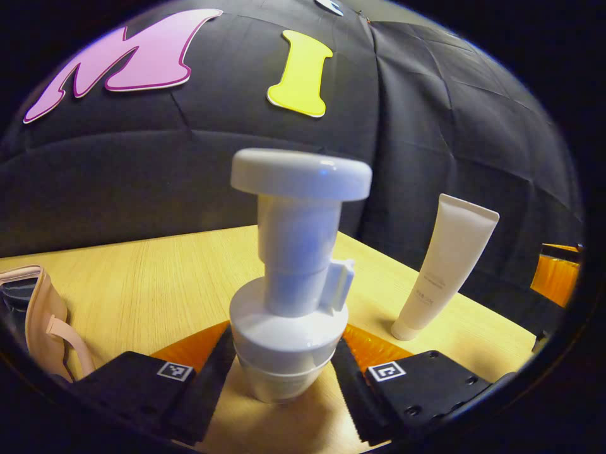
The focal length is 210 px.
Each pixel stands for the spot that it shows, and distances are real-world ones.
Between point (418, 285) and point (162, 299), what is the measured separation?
0.973ft

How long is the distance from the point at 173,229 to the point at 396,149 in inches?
26.69

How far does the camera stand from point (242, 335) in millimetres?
71

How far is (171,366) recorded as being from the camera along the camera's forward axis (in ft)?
0.185

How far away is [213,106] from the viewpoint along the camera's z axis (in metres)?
0.266

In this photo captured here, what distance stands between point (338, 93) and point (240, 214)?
438 mm

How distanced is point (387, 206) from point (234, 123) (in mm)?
543

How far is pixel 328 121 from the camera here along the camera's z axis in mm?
440

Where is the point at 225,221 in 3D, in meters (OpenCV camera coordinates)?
(-0.168, -0.015, 0.413)

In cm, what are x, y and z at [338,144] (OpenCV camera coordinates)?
(9.9, -24.8, 49.3)

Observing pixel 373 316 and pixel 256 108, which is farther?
pixel 256 108

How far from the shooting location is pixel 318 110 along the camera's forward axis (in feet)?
1.335

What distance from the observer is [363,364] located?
3.10 inches

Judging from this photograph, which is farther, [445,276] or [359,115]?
[359,115]

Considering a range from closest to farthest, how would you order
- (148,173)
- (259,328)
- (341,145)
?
(259,328)
(148,173)
(341,145)

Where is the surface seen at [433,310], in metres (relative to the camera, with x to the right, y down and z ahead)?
(0.132, 0.090, 0.153)

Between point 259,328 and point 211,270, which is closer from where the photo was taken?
point 259,328

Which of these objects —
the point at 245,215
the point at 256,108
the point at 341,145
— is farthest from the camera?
the point at 341,145

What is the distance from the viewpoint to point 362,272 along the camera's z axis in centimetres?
33.0

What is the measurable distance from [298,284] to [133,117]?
36.1 centimetres

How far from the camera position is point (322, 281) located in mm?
76

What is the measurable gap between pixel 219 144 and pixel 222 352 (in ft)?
1.157

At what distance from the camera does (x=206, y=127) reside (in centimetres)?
28.0
